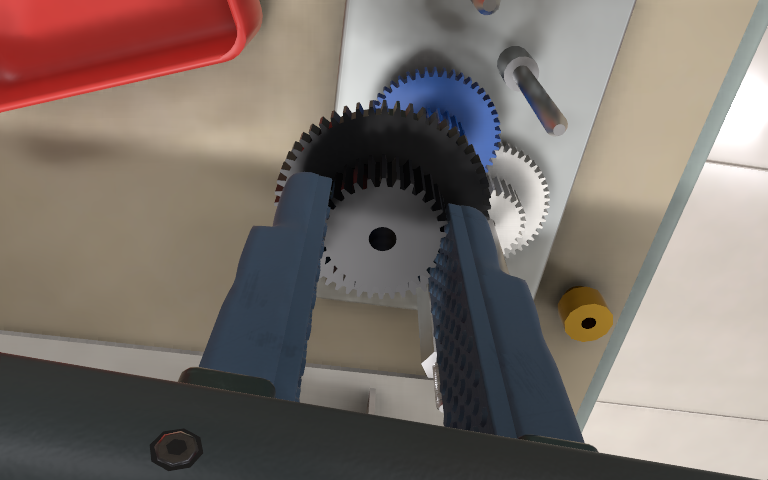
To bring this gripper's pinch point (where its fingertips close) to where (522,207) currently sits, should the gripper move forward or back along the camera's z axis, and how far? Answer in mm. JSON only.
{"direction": "forward", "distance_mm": 71}

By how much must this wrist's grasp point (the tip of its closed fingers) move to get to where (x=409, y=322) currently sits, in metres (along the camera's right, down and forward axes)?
(0.013, 0.045, 0.145)

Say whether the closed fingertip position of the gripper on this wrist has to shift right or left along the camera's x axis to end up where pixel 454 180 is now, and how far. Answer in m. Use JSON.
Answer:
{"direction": "right", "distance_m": 0.018}

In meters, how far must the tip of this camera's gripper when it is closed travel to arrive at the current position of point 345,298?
0.126

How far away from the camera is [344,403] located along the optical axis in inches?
12.71

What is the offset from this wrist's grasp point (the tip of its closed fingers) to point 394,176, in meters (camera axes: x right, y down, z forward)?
(0.003, -0.011, -0.013)

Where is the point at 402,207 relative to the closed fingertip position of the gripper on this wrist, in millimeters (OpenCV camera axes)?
(5, -3, -13)

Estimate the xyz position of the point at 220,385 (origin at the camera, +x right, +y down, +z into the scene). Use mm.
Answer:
(-21, 19, 77)

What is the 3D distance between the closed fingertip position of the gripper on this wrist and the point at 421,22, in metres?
0.094

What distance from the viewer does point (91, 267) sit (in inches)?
11.11

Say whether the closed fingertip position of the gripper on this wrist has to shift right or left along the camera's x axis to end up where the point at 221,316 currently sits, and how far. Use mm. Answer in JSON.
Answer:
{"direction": "left", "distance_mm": 25}

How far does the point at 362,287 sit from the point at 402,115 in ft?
0.165

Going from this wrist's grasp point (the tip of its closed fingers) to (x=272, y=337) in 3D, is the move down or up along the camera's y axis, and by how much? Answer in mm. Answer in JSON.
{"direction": "down", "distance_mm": 19}

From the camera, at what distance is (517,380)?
3.78 inches

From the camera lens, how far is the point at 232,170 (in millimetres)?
256

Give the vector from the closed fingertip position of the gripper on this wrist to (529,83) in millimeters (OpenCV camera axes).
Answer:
(46, -45, 35)

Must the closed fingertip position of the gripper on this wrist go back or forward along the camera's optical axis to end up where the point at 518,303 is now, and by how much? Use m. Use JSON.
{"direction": "back", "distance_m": 0.037}

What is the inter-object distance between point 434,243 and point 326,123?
3.9 cm

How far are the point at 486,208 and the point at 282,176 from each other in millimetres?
53

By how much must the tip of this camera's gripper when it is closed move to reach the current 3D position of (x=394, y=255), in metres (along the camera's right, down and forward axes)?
(0.003, 0.008, -0.006)
